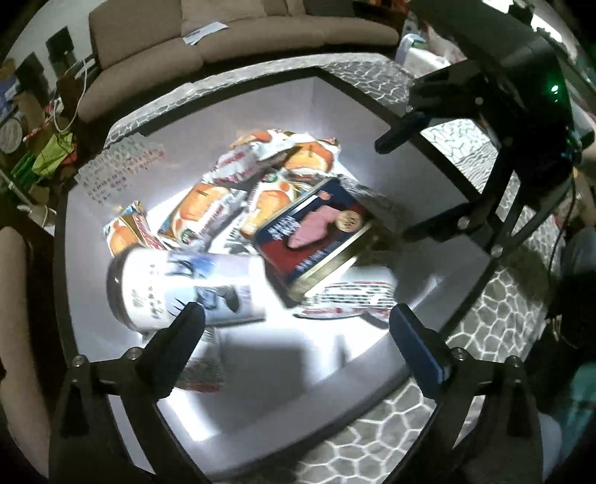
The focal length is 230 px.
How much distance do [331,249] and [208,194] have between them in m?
0.142

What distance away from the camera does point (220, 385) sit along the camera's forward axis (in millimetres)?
153

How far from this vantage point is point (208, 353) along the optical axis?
0.539ft

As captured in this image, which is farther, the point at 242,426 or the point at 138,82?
the point at 138,82

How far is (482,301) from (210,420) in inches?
13.48

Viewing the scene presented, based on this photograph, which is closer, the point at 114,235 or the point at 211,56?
the point at 114,235

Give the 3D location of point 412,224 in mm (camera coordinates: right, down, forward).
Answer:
(129, -17, 233)

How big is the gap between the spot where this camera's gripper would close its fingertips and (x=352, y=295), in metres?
0.070

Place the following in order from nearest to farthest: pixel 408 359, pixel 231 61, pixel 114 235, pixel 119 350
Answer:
pixel 408 359
pixel 119 350
pixel 114 235
pixel 231 61

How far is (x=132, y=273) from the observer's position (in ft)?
0.476

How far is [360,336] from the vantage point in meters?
0.204

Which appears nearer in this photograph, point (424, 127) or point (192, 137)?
point (424, 127)

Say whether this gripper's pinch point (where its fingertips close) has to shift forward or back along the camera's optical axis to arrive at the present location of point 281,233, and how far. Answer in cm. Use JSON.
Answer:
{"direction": "forward", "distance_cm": 4.5}

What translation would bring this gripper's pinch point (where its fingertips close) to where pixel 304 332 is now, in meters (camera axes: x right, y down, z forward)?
(0.008, 0.053, 0.075)

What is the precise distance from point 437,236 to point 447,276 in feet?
0.386

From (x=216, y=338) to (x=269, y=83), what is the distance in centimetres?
27.4

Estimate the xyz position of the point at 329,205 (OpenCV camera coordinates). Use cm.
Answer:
(2.6, -2.7, 17.8)

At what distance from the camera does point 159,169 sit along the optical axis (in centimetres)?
22.3

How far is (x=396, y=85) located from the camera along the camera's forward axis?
1.488 feet

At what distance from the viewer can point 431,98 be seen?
0.128 m

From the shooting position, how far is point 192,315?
0.096 meters

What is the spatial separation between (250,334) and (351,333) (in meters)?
0.097

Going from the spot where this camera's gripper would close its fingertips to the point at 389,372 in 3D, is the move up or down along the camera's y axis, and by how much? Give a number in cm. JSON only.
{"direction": "down", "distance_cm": 4.0}

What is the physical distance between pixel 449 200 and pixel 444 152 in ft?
0.814

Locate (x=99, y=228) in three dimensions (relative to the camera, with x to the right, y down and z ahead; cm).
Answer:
(-24.1, -1.4, 20.4)

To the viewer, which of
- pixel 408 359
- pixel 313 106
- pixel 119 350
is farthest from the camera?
pixel 313 106

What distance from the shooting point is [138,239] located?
0.669ft
